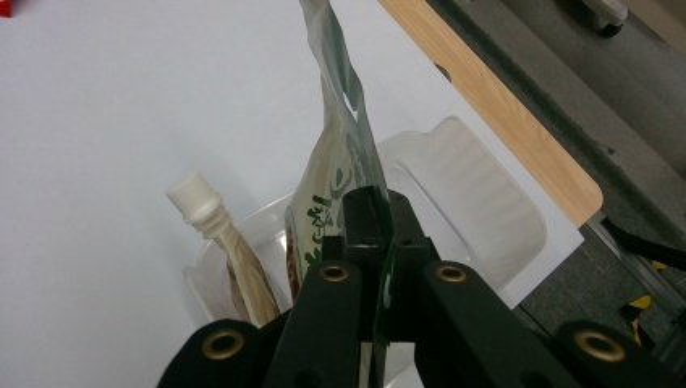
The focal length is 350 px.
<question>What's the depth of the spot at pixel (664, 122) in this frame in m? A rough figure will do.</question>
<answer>1.37</answer>
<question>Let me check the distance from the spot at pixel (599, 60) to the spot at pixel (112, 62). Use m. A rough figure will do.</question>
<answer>1.75</answer>
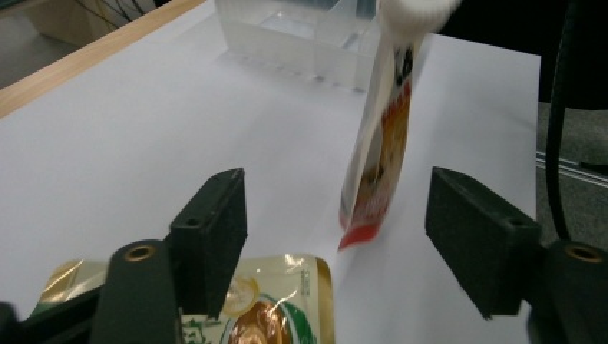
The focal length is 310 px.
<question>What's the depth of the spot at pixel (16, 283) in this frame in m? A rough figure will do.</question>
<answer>0.21</answer>
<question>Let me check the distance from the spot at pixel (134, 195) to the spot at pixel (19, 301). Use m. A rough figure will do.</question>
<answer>0.10</answer>
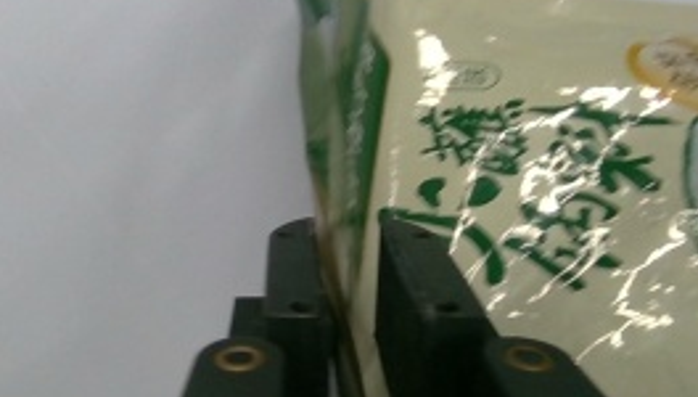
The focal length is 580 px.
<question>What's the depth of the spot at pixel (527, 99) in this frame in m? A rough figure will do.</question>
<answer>0.14</answer>
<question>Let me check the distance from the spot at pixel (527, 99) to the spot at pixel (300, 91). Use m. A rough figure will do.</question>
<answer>0.05</answer>
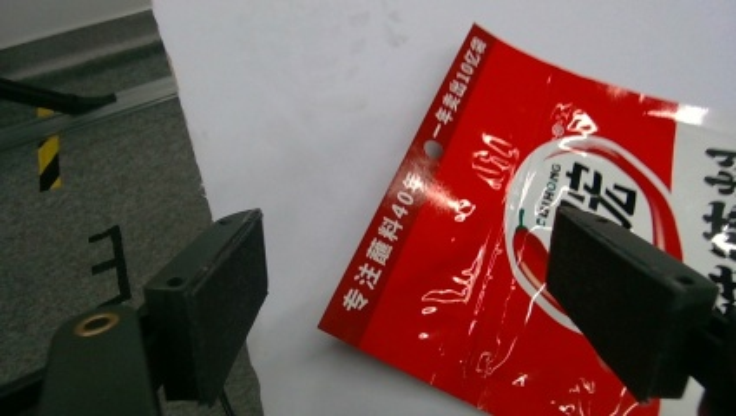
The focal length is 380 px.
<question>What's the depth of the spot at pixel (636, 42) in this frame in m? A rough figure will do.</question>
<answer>0.21</answer>
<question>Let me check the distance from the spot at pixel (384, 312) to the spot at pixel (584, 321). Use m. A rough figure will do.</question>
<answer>0.06</answer>
